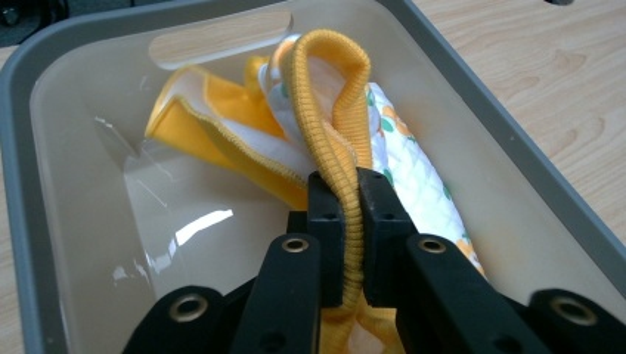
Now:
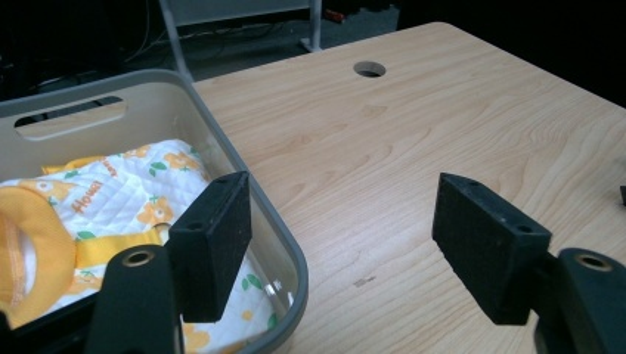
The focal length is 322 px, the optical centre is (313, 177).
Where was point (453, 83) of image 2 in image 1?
out of view
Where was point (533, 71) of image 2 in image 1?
out of view
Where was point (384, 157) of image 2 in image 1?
[596, 134]
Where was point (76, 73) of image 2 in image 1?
out of view
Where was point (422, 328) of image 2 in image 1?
out of view
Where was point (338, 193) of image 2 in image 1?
hidden
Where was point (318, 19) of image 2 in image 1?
out of view
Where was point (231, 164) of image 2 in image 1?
[509, 163]
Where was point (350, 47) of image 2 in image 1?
out of view
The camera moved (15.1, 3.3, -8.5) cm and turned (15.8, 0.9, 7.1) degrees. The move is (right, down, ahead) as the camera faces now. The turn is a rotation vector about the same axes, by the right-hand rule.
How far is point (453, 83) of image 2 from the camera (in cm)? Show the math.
Match in image 1: out of view, so can't triangulate
Depth by eye ~ 46.8 cm
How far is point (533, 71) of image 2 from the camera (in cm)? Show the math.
Match in image 1: out of view, so can't triangulate
Depth by eye ~ 50.4 cm
